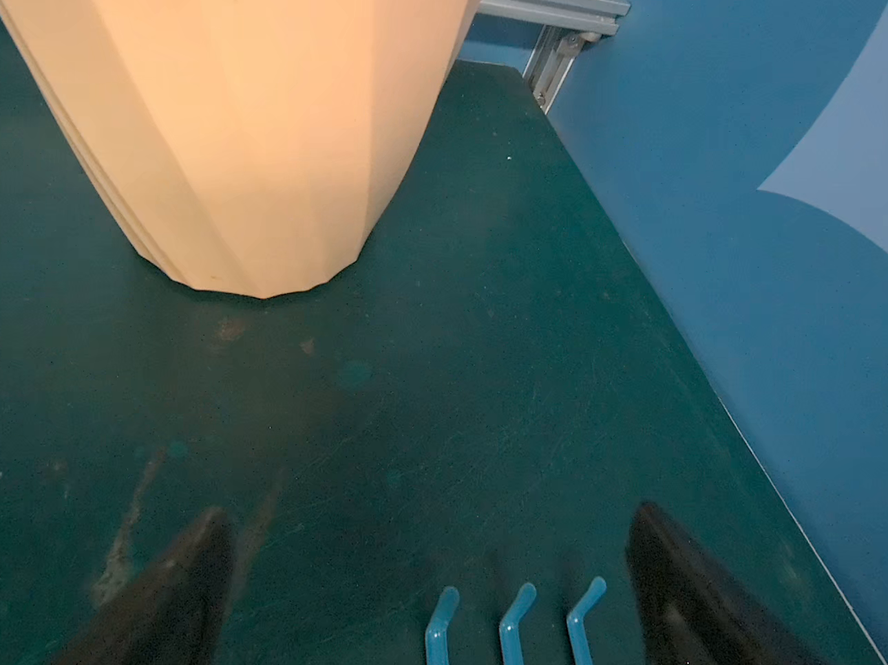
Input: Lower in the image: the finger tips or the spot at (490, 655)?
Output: The spot at (490, 655)
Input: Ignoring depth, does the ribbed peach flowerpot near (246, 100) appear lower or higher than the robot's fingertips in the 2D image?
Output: Higher
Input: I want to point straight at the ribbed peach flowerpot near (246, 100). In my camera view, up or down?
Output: Up
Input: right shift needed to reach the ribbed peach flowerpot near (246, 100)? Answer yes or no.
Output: No
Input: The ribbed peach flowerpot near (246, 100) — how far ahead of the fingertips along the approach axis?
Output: 90 millimeters
